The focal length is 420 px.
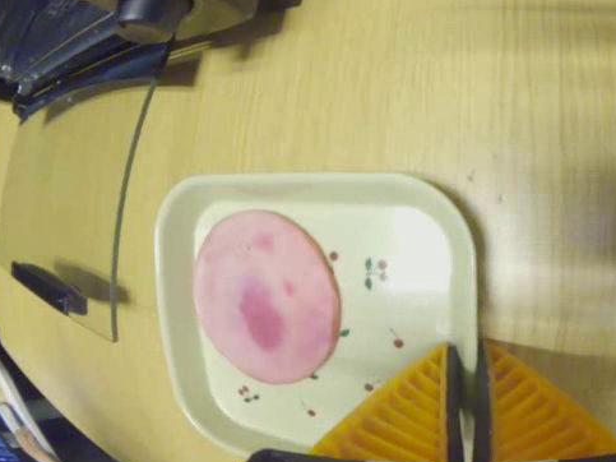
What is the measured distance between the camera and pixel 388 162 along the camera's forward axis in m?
0.153

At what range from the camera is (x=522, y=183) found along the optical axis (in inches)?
4.92

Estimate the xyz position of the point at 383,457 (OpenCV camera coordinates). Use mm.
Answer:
(12, 63, 85)

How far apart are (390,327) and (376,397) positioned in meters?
0.042

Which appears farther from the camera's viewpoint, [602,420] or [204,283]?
[204,283]

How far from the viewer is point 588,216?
113 mm

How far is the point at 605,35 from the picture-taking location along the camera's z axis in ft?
0.341

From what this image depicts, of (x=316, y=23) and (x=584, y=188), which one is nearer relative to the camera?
(x=584, y=188)

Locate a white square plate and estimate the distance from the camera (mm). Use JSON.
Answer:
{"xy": [406, 259], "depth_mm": 148}

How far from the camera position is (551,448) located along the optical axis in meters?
0.072

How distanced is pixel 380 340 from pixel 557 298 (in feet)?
0.229

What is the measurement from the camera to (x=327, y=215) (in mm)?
164

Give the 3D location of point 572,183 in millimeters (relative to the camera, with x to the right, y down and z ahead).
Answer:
(88, -18, 115)

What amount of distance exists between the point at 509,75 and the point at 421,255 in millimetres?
83

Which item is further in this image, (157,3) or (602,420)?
(157,3)

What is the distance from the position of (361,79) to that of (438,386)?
0.446 ft

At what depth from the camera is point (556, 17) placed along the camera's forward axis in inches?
4.49

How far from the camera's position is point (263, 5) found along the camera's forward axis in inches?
7.17
